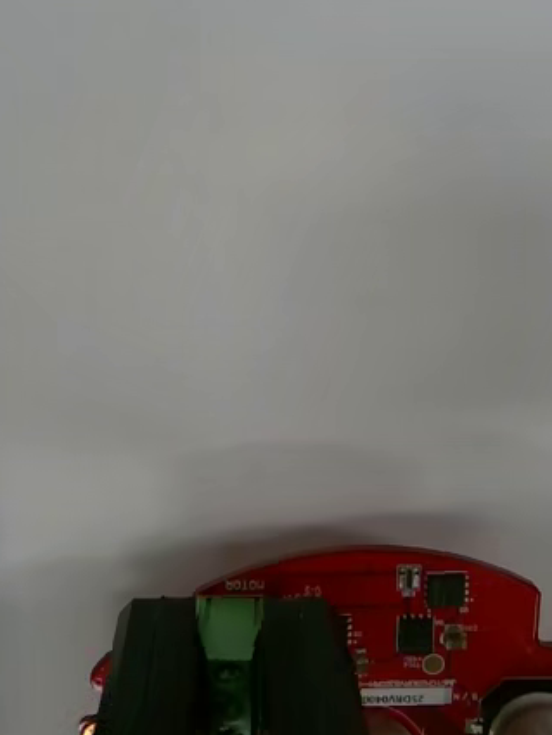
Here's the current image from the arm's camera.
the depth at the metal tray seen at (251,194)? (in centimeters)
10 centimeters.
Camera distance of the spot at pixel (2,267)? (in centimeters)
10 centimeters.
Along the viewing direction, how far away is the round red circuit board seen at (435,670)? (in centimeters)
12 centimeters.
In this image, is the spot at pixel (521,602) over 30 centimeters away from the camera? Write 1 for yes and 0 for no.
0
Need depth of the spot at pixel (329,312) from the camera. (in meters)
0.11 meters.
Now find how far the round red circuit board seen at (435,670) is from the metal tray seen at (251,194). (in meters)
0.08 meters.
